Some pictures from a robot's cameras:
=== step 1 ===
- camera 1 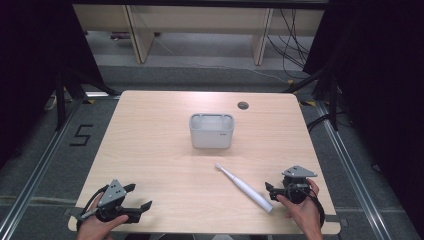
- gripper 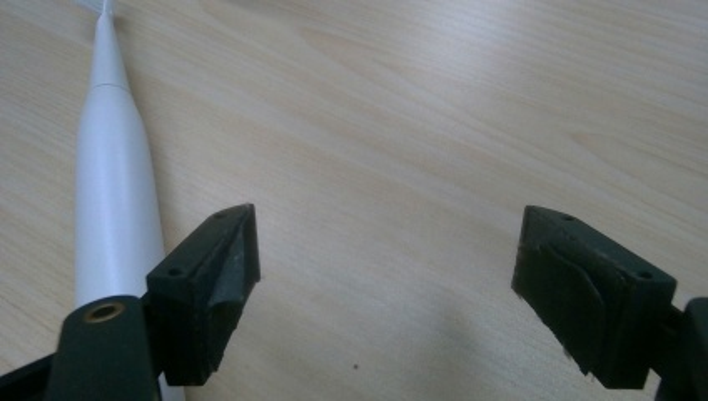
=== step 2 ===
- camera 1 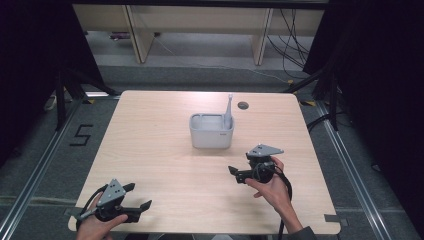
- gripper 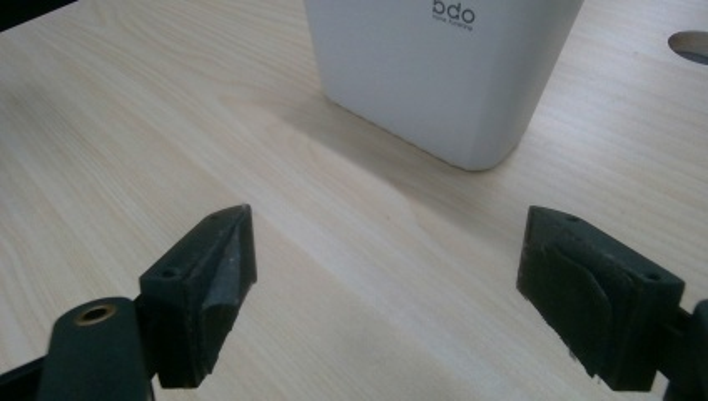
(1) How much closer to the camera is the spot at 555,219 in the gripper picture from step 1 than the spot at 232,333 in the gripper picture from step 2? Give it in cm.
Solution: 9.4
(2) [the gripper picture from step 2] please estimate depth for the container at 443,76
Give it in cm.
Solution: 18.1
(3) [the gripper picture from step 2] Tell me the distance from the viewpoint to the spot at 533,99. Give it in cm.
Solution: 19.3
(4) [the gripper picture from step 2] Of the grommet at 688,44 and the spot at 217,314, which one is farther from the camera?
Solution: grommet at 688,44
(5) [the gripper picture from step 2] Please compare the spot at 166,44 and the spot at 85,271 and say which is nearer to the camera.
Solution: spot at 85,271
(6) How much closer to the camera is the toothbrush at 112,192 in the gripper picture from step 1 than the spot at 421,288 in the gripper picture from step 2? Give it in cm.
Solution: 5.7
